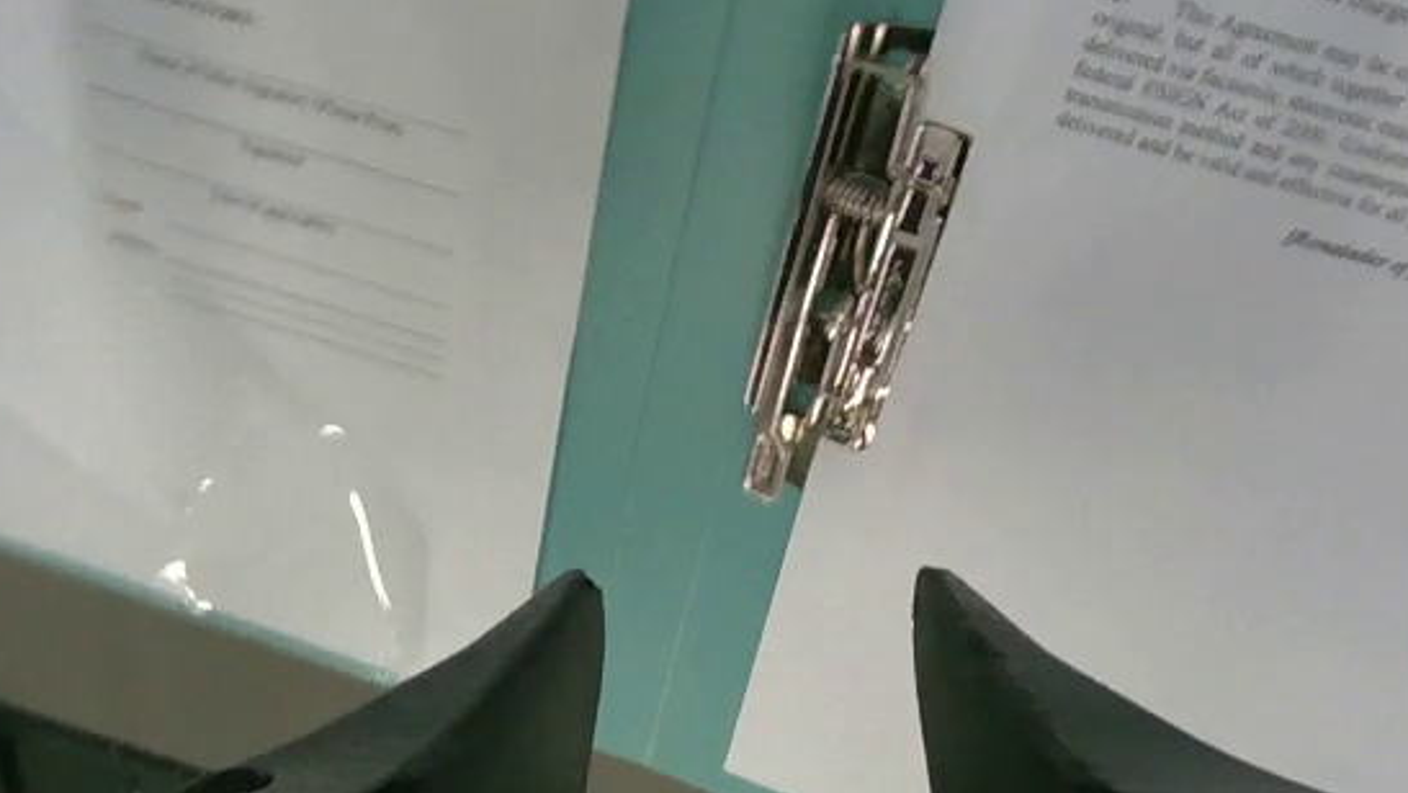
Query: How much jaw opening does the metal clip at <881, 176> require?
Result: I'd estimate 2.8cm.
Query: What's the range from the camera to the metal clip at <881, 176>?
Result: The camera is 19.4cm from the metal clip at <881, 176>.
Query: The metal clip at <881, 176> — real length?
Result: It's about 9.8cm long.
